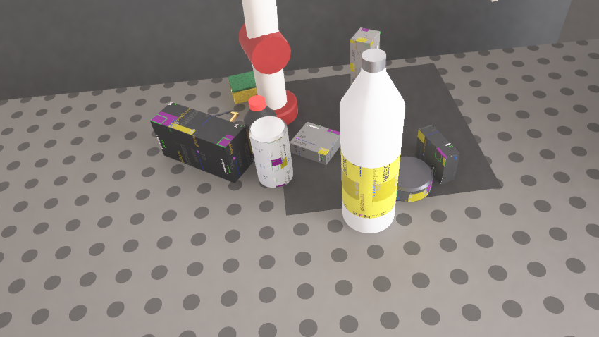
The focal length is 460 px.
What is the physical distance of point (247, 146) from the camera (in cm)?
87.0

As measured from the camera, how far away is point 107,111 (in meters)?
1.062

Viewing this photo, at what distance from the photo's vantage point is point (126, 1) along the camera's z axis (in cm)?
130.2

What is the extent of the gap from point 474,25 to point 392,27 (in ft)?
0.830

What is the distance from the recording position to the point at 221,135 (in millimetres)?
827

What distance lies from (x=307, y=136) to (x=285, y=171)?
0.359ft

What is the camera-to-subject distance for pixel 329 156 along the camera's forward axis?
88.2 centimetres

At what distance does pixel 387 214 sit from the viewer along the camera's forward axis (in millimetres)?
745

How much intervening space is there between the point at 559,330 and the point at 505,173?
0.292 metres

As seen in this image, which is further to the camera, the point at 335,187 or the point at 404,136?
the point at 404,136

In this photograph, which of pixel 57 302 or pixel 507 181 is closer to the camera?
pixel 57 302

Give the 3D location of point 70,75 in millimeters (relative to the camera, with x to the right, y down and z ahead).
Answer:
(-720, -292, 1464)

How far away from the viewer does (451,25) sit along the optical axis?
1414mm

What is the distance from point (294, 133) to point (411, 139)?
0.233 m

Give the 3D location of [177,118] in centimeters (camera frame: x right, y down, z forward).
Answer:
(-22.8, -9.4, 87.2)

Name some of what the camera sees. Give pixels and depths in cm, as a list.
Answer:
- box [316, 143]: 88.8 cm
- can [271, 151]: 78.4 cm

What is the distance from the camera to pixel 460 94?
99.9 cm

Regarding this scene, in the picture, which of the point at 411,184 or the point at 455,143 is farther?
the point at 455,143
